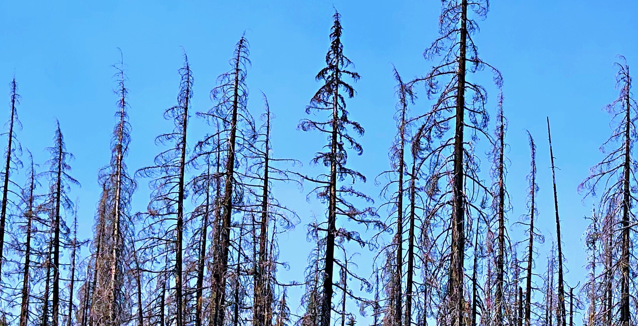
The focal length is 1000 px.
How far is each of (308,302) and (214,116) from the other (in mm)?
5877

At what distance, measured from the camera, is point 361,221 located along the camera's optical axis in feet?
70.7

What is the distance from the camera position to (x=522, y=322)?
26914mm

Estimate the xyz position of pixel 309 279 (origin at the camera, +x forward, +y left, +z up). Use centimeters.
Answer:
(2163, 18, -248)

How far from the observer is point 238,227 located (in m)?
23.8

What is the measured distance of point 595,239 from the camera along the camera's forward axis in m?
20.7

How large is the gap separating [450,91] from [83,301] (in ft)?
53.7

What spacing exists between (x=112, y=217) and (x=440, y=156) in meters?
8.31

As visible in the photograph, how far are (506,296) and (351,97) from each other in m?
6.24

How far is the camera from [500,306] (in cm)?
1770

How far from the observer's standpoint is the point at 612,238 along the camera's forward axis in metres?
22.8

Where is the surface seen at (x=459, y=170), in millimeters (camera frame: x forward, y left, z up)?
(18543, -2599, -136)

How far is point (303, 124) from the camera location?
73.0ft

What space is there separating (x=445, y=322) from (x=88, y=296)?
13700 mm

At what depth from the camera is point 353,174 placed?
21.8 meters

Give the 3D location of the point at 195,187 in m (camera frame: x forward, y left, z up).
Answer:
(24.89, 2.86, -0.60)

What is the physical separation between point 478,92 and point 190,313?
1164 cm

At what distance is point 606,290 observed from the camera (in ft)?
81.1
